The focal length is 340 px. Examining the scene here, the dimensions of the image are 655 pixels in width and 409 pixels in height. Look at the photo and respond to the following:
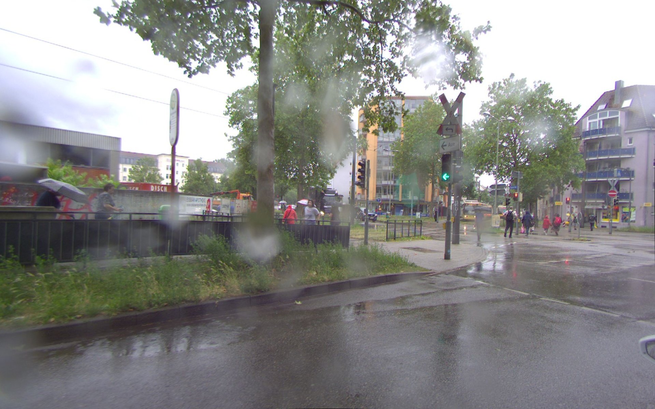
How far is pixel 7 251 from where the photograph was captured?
5384mm

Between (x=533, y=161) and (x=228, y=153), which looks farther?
(x=533, y=161)

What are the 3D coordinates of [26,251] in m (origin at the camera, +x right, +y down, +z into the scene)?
(-4.97, 0.70, 5.50)

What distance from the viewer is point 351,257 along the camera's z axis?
8.50 meters

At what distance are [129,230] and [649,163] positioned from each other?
184ft

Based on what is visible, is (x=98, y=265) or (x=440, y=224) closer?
(x=98, y=265)

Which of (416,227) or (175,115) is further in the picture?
(416,227)

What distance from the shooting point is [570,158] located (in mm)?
34472

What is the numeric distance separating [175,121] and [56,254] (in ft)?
10.4

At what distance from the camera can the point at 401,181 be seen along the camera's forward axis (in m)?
66.5

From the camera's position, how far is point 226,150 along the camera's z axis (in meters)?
28.4

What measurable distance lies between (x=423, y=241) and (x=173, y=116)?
11.6 metres

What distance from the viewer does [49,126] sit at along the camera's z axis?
720 inches

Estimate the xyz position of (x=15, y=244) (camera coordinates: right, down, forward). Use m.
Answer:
(-5.12, 0.59, 5.47)

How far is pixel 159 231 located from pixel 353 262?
13.8 feet

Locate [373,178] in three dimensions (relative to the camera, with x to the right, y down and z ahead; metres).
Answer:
(8.66, -5.40, 66.92)

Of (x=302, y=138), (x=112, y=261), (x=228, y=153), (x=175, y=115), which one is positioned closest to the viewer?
(x=112, y=261)

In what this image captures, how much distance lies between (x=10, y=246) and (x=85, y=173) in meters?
16.9

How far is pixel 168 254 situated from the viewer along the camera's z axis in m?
6.31

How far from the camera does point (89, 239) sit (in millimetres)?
6118

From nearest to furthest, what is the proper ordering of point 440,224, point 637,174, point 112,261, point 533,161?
1. point 112,261
2. point 440,224
3. point 533,161
4. point 637,174

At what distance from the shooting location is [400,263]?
330 inches

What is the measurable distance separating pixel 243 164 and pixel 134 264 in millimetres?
22550
